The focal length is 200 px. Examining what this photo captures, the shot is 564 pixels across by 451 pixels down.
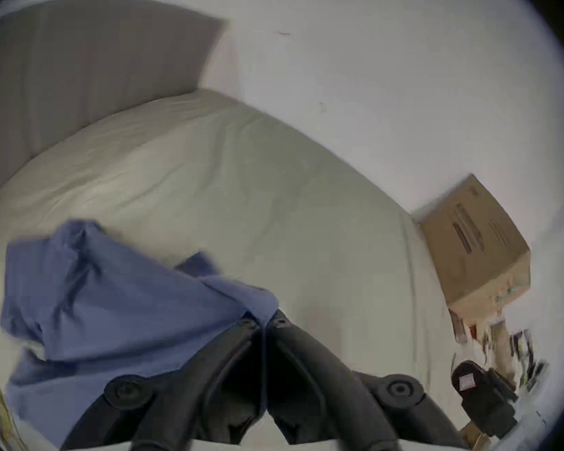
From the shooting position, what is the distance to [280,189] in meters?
0.477

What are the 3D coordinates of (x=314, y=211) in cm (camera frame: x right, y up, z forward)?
(8.3, 3.5, 49.1)

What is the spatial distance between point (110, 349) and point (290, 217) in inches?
15.54

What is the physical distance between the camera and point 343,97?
2.454 ft

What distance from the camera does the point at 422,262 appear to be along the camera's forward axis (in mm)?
719

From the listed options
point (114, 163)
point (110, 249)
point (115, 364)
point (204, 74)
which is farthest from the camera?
point (204, 74)

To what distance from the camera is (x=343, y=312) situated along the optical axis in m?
0.338

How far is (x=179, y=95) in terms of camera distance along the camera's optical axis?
2.053 feet

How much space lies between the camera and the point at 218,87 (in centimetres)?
78.3

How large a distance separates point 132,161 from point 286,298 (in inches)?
15.31

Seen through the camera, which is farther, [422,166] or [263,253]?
[422,166]

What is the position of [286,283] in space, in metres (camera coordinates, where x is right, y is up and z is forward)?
(0.009, -0.096, 0.317)

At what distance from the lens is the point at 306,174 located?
0.603 metres

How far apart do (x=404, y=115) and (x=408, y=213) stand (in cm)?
59.0

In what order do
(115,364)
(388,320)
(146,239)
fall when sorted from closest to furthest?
1. (115,364)
2. (146,239)
3. (388,320)

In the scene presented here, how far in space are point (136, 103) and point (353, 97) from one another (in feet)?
2.842

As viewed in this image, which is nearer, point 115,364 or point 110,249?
point 115,364

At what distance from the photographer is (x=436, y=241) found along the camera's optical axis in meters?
0.907

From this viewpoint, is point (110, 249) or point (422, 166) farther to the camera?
point (422, 166)

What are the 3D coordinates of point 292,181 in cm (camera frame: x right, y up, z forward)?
(3.0, 12.0, 52.9)

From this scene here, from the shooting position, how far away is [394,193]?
1.010 metres

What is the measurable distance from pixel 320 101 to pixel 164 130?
690 mm

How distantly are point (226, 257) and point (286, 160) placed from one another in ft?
1.360
